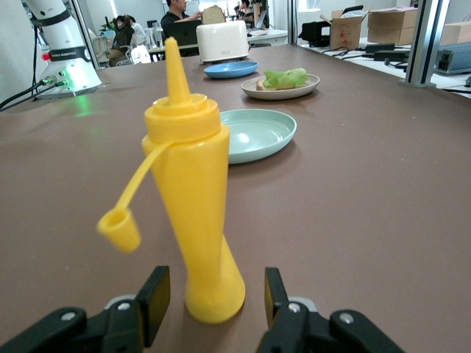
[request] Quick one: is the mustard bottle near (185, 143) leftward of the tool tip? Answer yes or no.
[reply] Yes
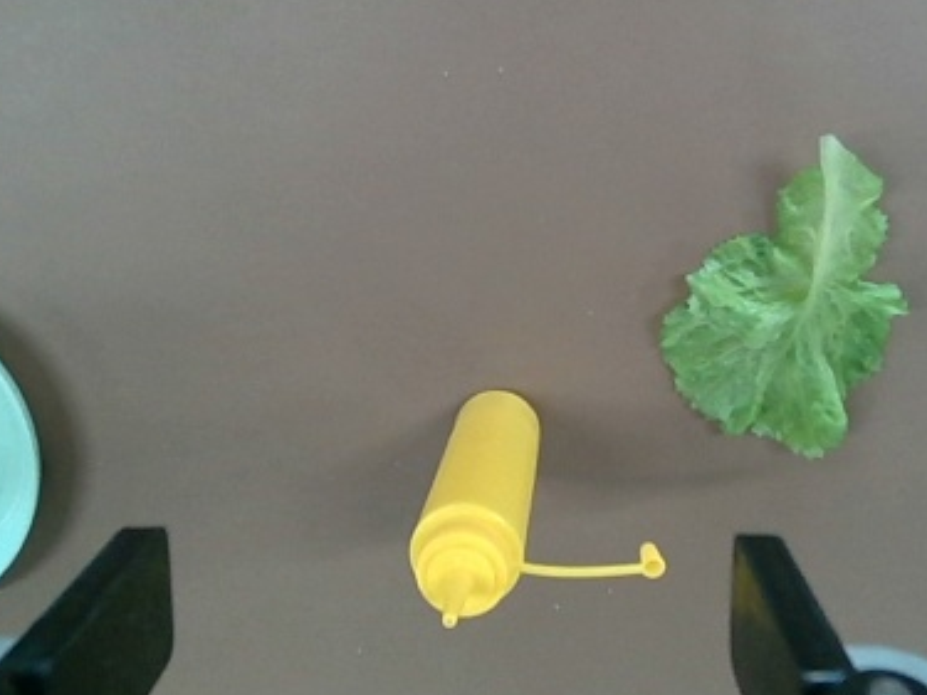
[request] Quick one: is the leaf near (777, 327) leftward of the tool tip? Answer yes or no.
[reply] No
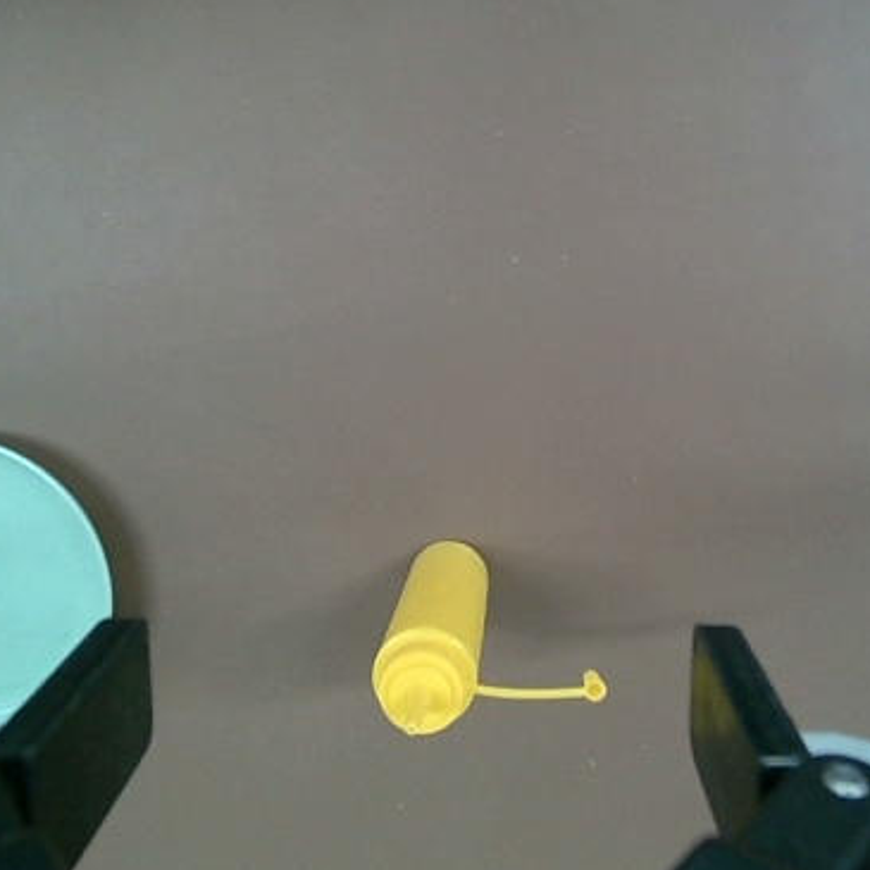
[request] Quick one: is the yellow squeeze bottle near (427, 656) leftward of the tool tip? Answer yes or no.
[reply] Yes
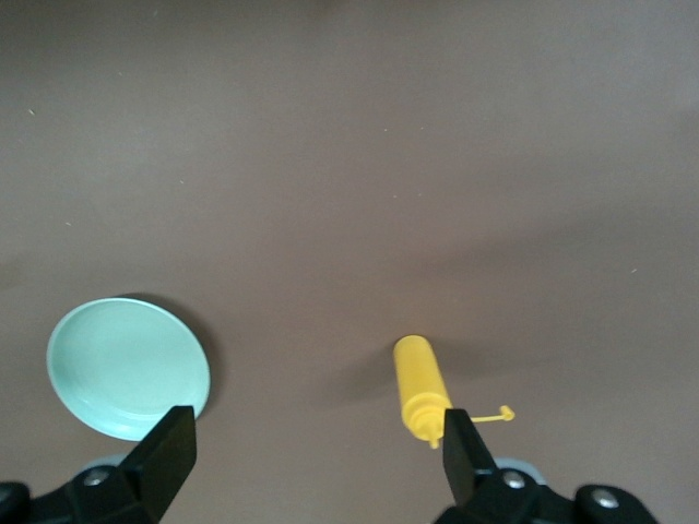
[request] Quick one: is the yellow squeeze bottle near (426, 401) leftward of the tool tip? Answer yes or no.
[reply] No
